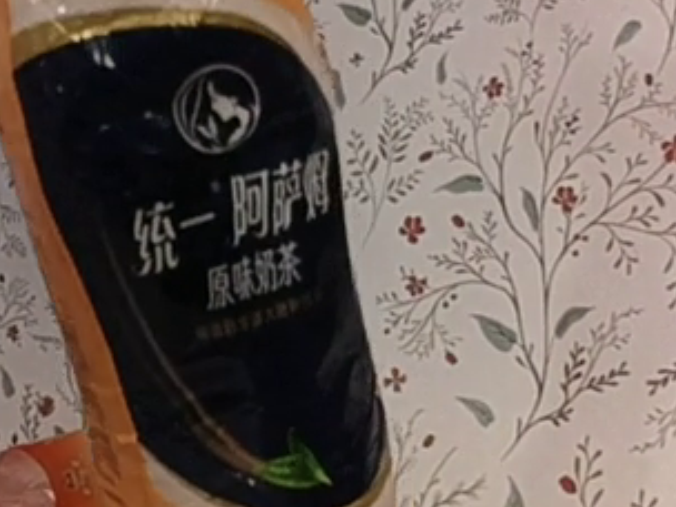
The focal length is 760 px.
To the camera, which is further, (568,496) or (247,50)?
(568,496)

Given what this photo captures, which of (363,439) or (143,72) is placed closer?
(143,72)

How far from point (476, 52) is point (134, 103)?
40.3 cm

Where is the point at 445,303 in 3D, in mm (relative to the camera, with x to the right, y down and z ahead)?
(64, 30, 447)

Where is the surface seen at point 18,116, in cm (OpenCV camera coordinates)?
(-5.3, -2.2, 11.6)

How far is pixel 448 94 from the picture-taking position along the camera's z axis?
18.97 inches

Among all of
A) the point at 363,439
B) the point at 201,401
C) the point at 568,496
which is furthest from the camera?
the point at 568,496

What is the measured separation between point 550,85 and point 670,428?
0.218 meters

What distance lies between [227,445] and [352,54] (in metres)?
0.415

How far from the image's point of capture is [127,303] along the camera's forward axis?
0.423 feet

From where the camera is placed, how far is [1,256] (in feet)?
1.975

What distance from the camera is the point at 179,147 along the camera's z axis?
0.119 m

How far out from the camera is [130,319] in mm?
131

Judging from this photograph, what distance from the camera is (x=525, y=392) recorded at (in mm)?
416

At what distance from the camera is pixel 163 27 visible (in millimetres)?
112

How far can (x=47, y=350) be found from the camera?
555mm

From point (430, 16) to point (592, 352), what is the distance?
25.0cm

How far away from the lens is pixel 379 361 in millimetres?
454

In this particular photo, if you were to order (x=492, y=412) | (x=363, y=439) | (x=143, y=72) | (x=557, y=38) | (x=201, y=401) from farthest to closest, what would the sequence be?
(x=557, y=38) > (x=492, y=412) > (x=363, y=439) > (x=201, y=401) > (x=143, y=72)

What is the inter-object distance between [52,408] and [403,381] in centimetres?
27.4

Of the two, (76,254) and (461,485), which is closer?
(76,254)

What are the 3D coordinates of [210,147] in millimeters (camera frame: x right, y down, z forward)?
(-21, -17, 122)

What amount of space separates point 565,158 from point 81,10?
0.377 metres
